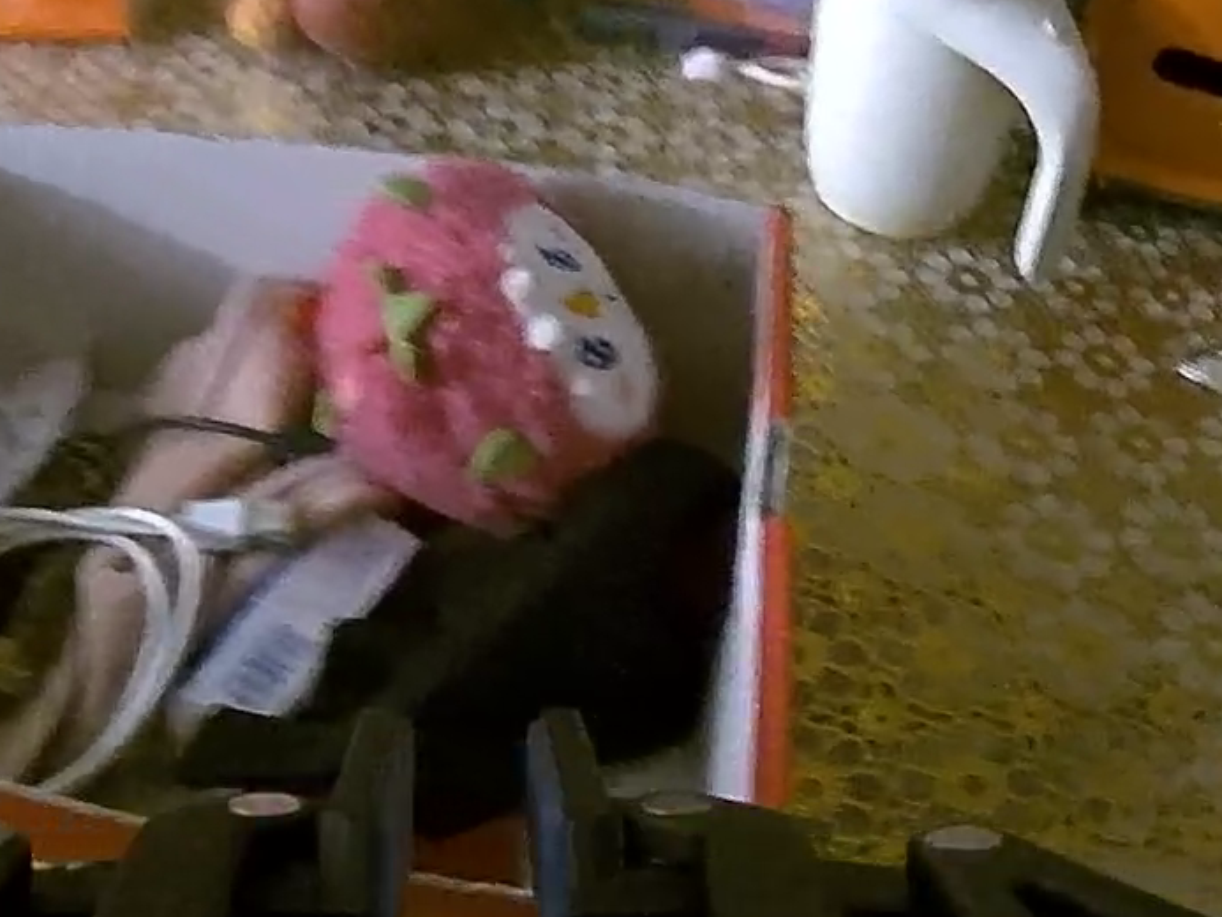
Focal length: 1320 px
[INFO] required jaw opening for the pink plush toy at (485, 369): 8 cm.
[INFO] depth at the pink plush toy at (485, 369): 30 cm.
